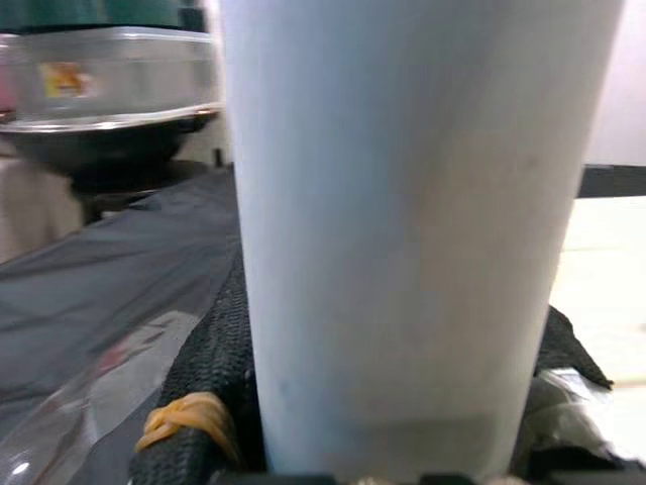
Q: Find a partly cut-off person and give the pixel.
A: No partly cut-off person in view, so I can't say.
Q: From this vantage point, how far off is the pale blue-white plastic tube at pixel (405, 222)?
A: I'd estimate 5.2 cm.
